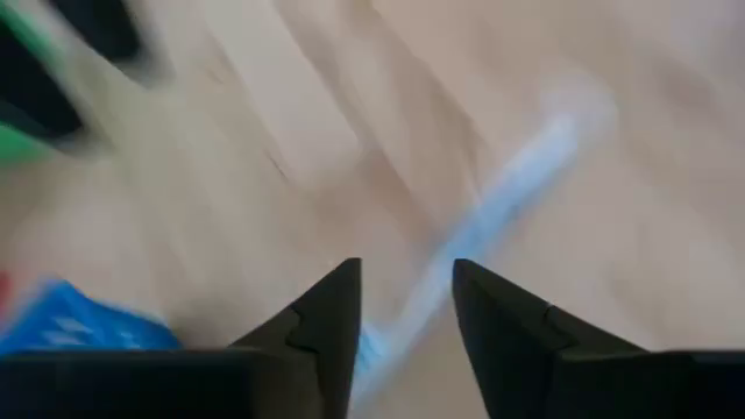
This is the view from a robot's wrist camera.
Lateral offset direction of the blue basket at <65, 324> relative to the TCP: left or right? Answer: Left.
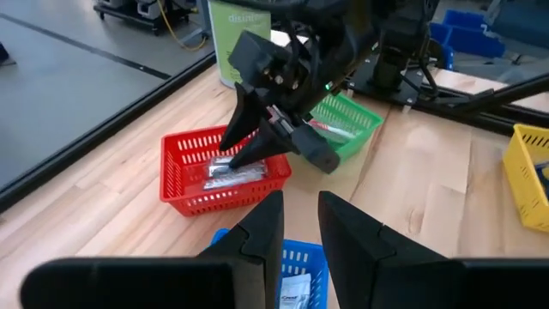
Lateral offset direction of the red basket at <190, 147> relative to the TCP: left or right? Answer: Left.
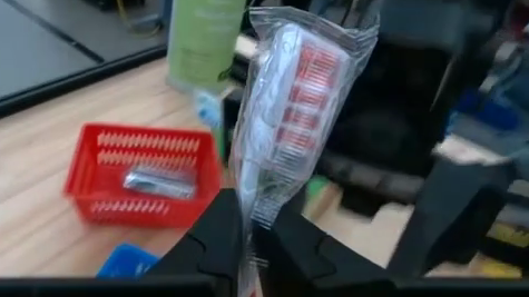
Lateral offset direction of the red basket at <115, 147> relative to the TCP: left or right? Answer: Left.
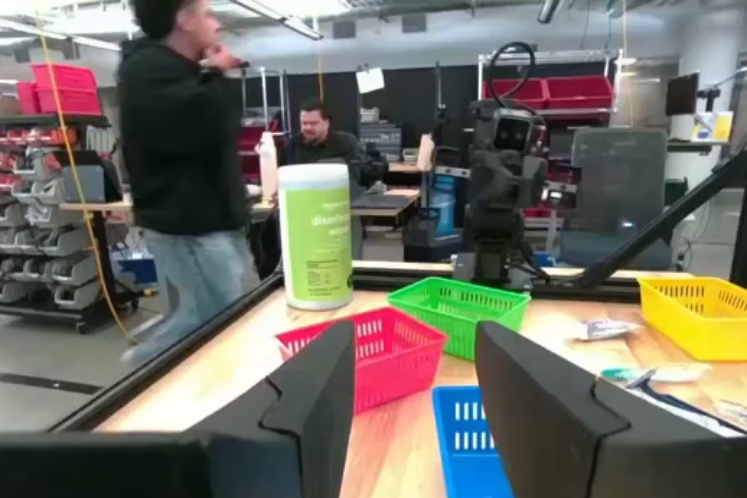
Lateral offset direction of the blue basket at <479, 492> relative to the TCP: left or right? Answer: Right.
